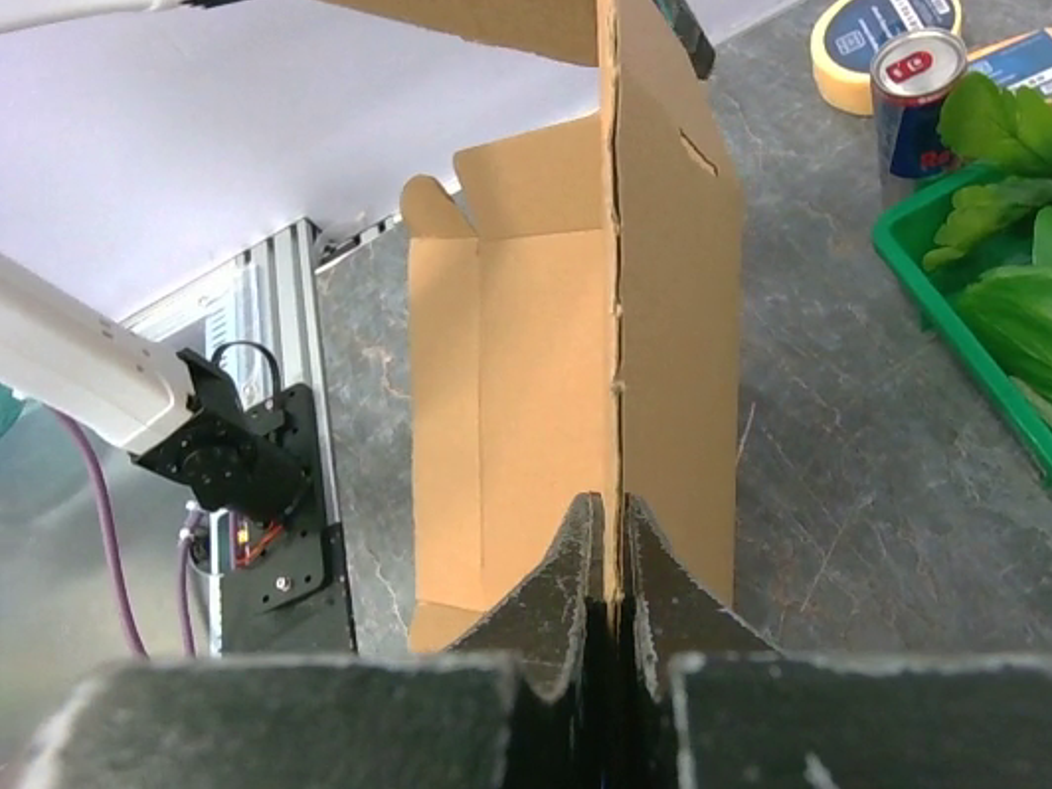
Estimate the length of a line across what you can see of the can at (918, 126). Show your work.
True size ≈ 8.7 cm
Edges: (918, 30), (918, 182)
Apparent size = 182 - 30 = 152 px
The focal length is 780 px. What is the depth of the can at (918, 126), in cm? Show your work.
Depth = focal length × true size / apparent size = 780 × 8.7 / 152 = 44.6 cm
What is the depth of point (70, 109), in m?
0.646
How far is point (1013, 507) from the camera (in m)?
0.444
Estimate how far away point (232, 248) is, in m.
0.811
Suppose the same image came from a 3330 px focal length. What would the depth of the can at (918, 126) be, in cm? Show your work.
Depth = focal length × true size / apparent size = 3330 × 8.7 / 152 = 190.6 cm
